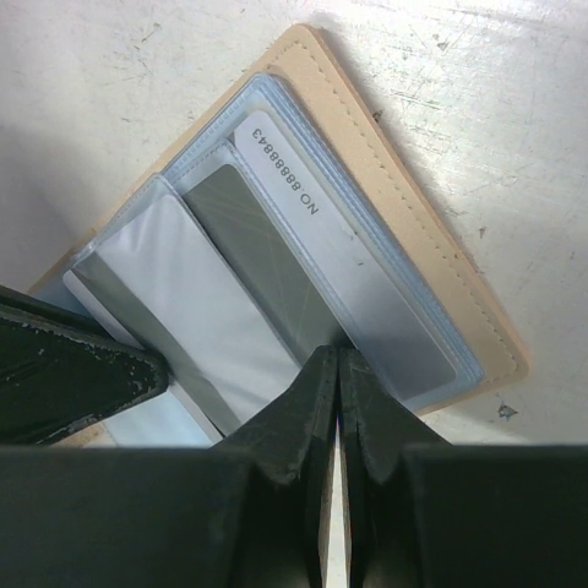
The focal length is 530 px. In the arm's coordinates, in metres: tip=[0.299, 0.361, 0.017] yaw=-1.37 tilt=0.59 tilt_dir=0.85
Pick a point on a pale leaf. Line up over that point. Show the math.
Pale leaf: at (189, 294)
Where the gripper would land: (352, 340)
Gap right in the picture ≈ -0.050 m
Gap up in the picture ≈ 0.010 m
Picture right, in the arm's axes = (cos(yaw), sin(yaw)) = (cos(-1.37), sin(-1.37)) = (0.199, -0.980)
Picture up, in the arm's axes = (-sin(yaw), cos(yaw)) = (0.980, 0.199)
Move = gap right · picture right + gap up · picture up = -0.050 · (0.199, -0.980) + 0.010 · (0.980, 0.199) = (0.000, 0.051) m
Goal = tip + move = (0.299, 0.361) + (0.000, 0.051) = (0.299, 0.412) m
Length of the move = √(0.000² + 0.051²) = 0.051 m
Lined up before moving (within 0.02 m)? 0.051 ≥ 0.02, so no
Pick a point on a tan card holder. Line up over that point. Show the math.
Tan card holder: at (422, 233)
Where the gripper would land: (352, 340)
Gap right in the picture ≈ 0.020 m
Gap up in the picture ≈ 0.036 m
Picture right, in the arm's axes = (cos(yaw), sin(yaw)) = (cos(-1.37), sin(-1.37)) = (0.199, -0.980)
Picture up, in the arm's axes = (-sin(yaw), cos(yaw)) = (0.980, 0.199)
Move = gap right · picture right + gap up · picture up = 0.020 · (0.199, -0.980) + 0.036 · (0.980, 0.199) = (0.039, -0.012) m
Goal = tip + move = (0.299, 0.361) + (0.039, -0.012) = (0.338, 0.349) m
Length of the move = √(0.039² + (-0.012)²) = 0.041 m
Lined up before moving (within 0.02 m)? 0.041 ≥ 0.02, so no
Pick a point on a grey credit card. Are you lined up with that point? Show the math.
Grey credit card: at (324, 233)
Where the gripper would land: (352, 340)
Gap right in the picture ≈ -0.005 m
Gap up in the picture ≈ 0.035 m
Picture right, in the arm's axes = (cos(yaw), sin(yaw)) = (cos(-1.37), sin(-1.37)) = (0.199, -0.980)
Picture up, in the arm's axes = (-sin(yaw), cos(yaw)) = (0.980, 0.199)
Move = gap right · picture right + gap up · picture up = -0.005 · (0.199, -0.980) + 0.035 · (0.980, 0.199) = (0.033, 0.012) m
Goal = tip + move = (0.299, 0.361) + (0.033, 0.012) = (0.332, 0.373) m
Length of the move = √(0.033² + 0.012²) = 0.035 m
Lined up (within 0.02 m)? 0.035 ≥ 0.02, so no
